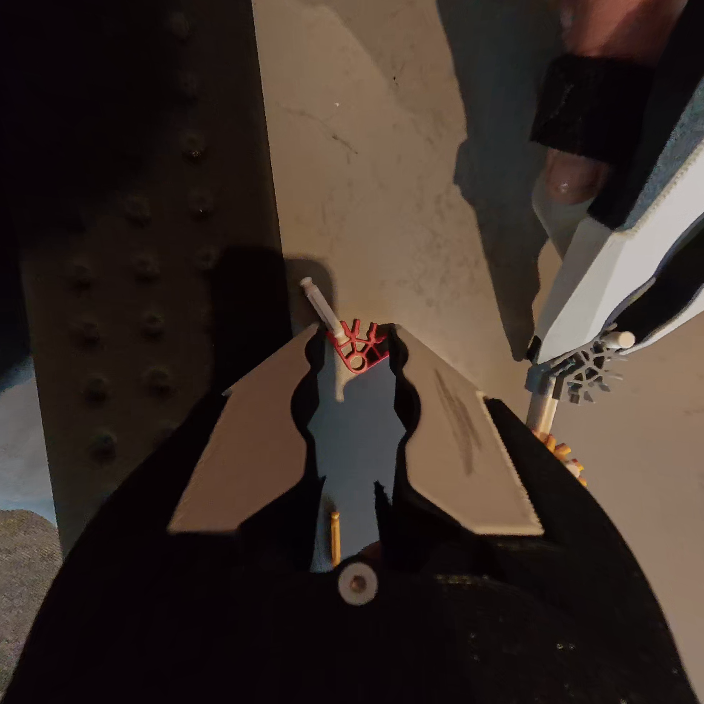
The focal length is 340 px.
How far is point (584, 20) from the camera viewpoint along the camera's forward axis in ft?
0.313

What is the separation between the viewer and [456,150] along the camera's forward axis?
0.160 m

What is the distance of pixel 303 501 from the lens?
0.232ft

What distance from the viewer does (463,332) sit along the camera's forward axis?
15.8 centimetres

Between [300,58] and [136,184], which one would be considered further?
[300,58]

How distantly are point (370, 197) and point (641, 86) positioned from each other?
9.6 centimetres

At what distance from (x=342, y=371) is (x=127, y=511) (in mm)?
101

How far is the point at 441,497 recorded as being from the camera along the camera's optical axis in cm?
6.7

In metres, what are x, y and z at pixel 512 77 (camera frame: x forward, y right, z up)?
(0.162, 0.075, 0.126)

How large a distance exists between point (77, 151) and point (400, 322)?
0.141 meters

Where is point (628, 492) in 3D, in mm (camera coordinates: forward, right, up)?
(158, 133, -68)

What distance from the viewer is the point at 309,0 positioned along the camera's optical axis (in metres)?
0.160

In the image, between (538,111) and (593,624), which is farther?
(538,111)

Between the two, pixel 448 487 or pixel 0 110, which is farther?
pixel 0 110

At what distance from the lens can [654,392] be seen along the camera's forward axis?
6.29 inches

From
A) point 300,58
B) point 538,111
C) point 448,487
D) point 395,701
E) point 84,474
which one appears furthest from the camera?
point 300,58

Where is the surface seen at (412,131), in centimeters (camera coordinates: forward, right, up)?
(16.0, 2.8, 10.0)

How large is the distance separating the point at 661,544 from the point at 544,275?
14.1 cm

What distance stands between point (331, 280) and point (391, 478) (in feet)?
0.310

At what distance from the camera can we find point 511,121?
0.529 feet

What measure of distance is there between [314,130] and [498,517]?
0.167 metres

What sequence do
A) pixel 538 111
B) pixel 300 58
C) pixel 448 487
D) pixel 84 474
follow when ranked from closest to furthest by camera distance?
pixel 448 487
pixel 538 111
pixel 84 474
pixel 300 58

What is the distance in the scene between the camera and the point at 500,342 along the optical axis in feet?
0.520
